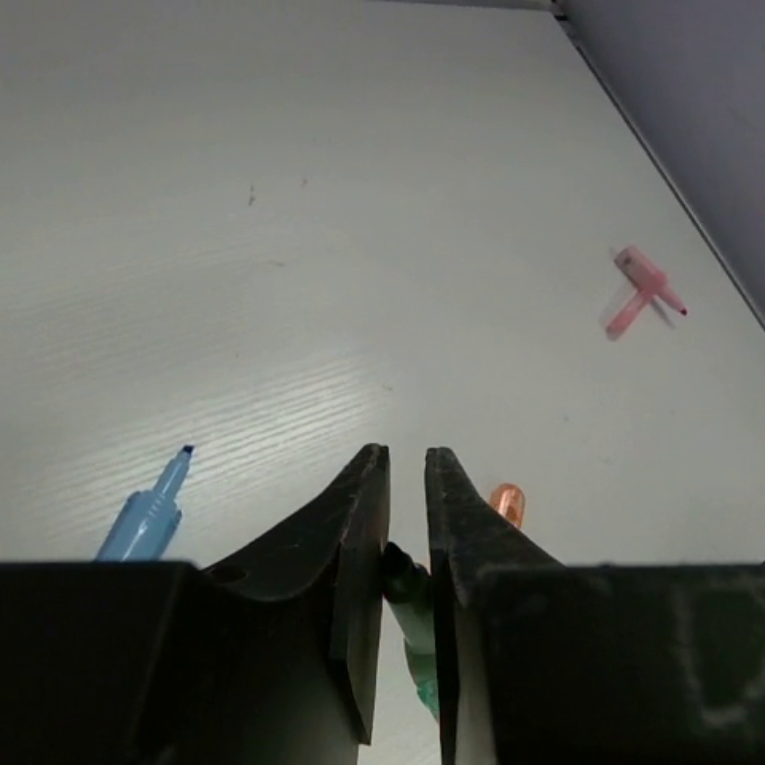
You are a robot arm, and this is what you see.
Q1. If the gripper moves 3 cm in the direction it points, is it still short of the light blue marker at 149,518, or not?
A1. Yep.

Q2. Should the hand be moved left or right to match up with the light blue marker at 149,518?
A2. Left.

